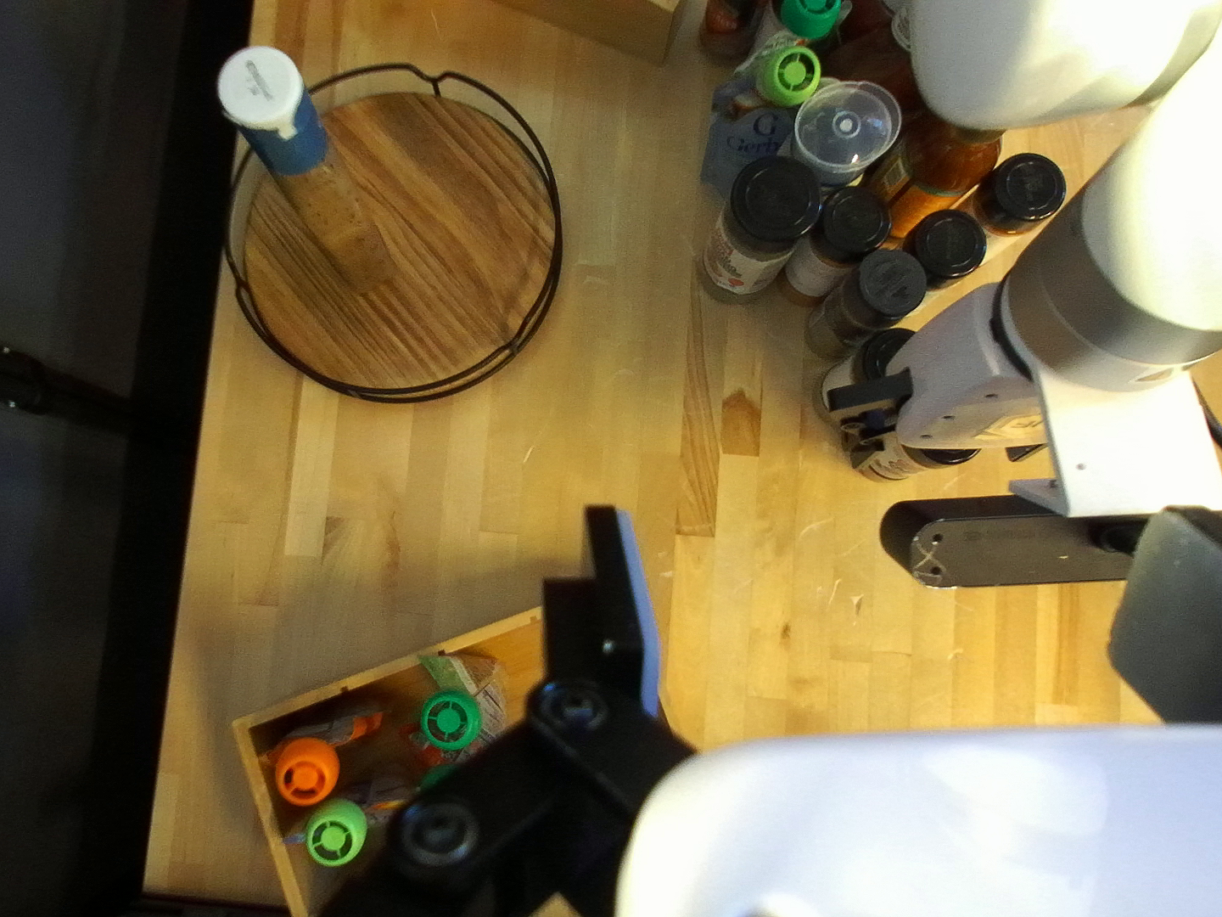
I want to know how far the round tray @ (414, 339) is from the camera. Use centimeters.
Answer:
64.0
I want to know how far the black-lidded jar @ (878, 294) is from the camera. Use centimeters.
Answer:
53.9
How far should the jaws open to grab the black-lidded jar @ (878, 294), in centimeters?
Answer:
3.9
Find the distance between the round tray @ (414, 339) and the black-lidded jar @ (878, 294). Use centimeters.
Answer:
30.9
